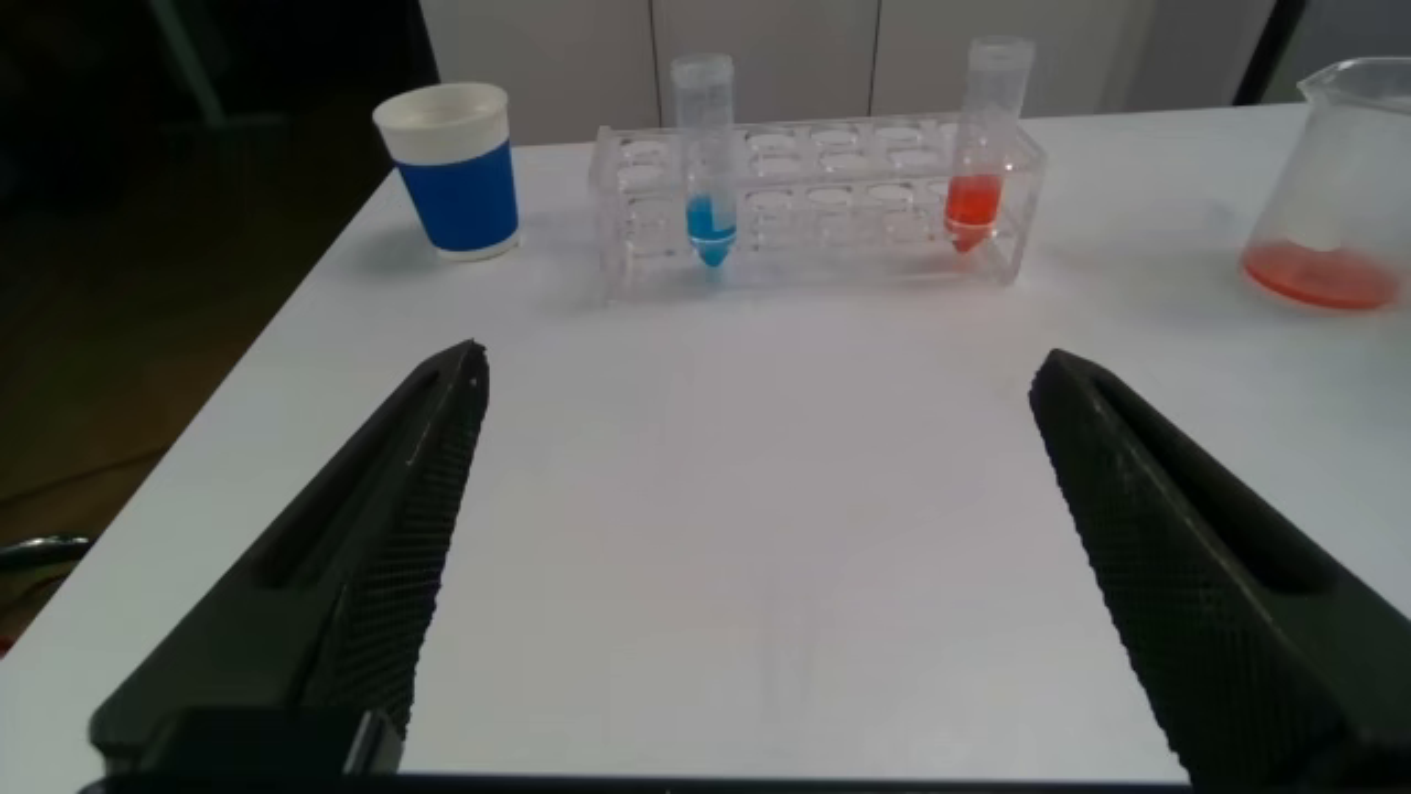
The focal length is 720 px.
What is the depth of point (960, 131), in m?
0.378
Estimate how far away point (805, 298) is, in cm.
40.7
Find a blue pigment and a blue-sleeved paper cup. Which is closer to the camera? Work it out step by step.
Blue pigment: at (713, 241), depth ≈ 39.6 cm
Blue-sleeved paper cup: at (472, 210), depth ≈ 43.8 cm
Comparison: 39.6 < 43.8
Closer to the camera: blue pigment
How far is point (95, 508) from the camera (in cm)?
136.1
